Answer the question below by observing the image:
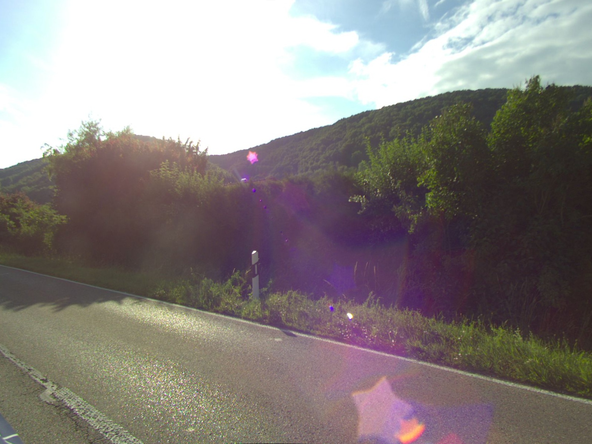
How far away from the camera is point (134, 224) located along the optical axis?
16594mm

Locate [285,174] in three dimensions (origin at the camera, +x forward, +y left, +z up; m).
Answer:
(11.70, 0.35, 1.46)

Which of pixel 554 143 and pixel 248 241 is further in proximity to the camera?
pixel 248 241

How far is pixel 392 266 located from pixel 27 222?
2998 centimetres

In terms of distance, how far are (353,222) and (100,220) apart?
13830mm

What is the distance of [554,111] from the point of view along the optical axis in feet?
21.3

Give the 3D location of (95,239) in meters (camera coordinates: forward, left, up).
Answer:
(18.24, 10.24, -0.90)

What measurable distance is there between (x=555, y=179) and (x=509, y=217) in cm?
86

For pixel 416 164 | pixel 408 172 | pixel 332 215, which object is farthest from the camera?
pixel 332 215

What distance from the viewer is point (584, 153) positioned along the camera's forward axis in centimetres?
588

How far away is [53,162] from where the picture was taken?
2555 cm

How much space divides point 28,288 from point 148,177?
10177mm

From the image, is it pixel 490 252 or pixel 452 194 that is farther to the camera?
pixel 452 194

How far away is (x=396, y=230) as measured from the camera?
849 centimetres

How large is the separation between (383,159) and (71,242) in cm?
1734

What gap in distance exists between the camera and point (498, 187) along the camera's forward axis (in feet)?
22.0

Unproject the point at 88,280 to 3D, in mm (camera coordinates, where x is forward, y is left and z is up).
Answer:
(10216, 5922, -1616)

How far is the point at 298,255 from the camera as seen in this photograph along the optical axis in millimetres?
11526

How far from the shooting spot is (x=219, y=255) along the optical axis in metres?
13.8

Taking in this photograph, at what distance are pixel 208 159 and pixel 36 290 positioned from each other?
18.8 m

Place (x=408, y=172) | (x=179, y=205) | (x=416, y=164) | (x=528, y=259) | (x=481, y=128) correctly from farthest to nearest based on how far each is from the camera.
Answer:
(x=179, y=205), (x=408, y=172), (x=416, y=164), (x=481, y=128), (x=528, y=259)

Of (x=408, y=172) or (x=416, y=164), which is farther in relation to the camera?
(x=408, y=172)

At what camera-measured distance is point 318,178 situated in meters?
10.5
